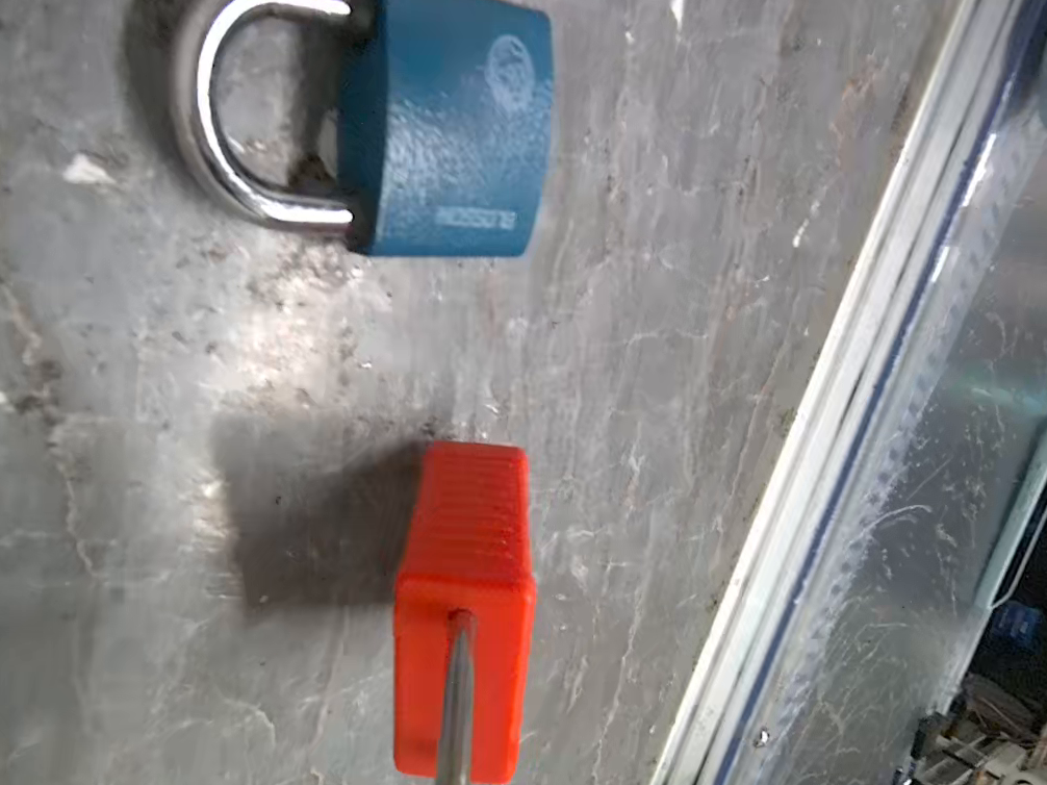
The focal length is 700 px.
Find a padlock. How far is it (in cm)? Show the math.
Pixel: (445, 86)
Edge pixels: (171, 98), (550, 122)
Span in pixels = √((550 − 171)² + (122 − 98)²) = 380 px
Actual span ≈ 6.0 cm
Depth = focal length × actual span ÷ span in pixels = 700 × 6.0 ÷ 380 = 11.1 cm
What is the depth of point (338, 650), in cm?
14.6
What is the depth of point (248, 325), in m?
0.11
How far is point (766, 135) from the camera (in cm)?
18.8
